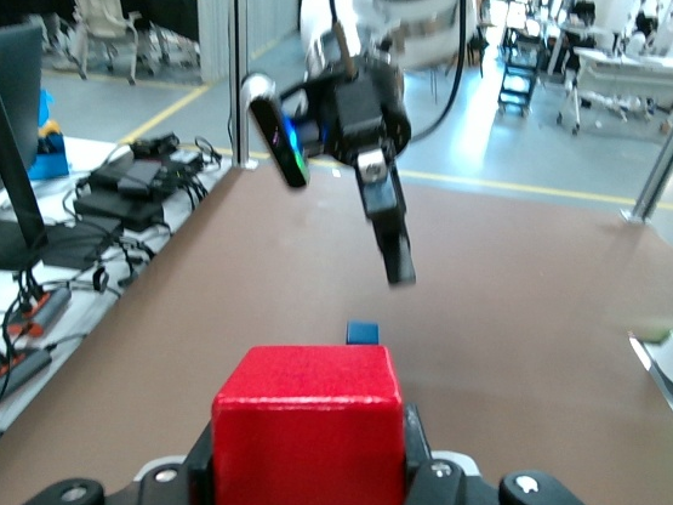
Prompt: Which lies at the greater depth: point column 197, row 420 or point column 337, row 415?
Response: point column 197, row 420

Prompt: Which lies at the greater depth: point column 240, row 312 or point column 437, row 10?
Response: point column 240, row 312

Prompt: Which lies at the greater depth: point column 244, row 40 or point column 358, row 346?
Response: point column 244, row 40

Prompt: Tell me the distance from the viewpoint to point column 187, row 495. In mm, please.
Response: 109 mm

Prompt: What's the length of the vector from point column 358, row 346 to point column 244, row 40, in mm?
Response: 1292 mm

